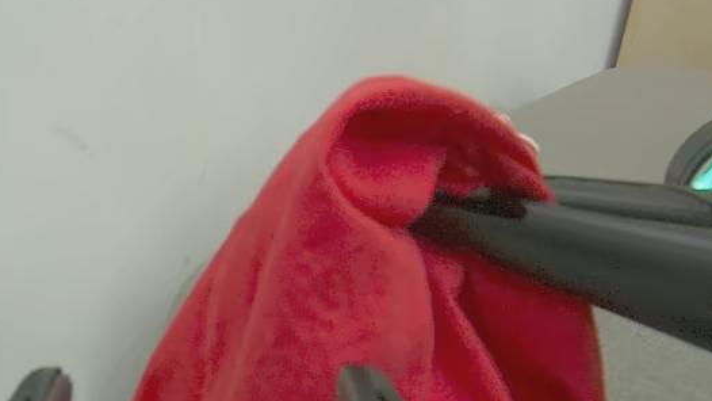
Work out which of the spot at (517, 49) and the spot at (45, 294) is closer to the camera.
spot at (45, 294)
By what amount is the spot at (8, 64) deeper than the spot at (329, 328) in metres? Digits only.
0.400
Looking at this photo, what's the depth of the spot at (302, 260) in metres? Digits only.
0.133
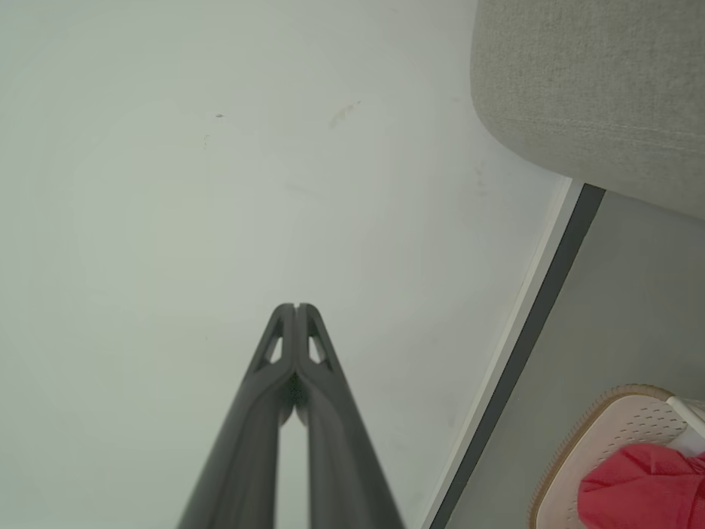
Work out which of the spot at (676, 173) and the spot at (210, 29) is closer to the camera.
spot at (676, 173)
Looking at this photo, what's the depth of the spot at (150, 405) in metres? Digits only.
0.637
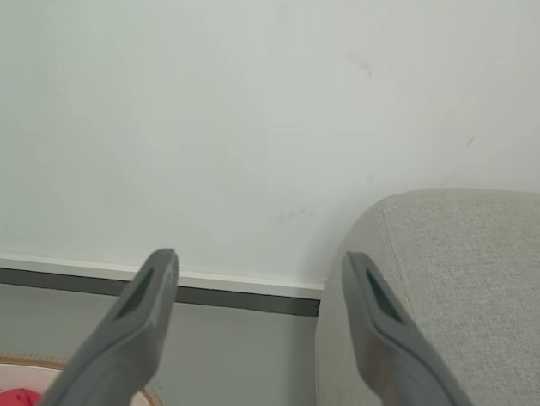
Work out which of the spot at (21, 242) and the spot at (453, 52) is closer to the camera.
spot at (453, 52)
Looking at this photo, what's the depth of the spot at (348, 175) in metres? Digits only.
0.608
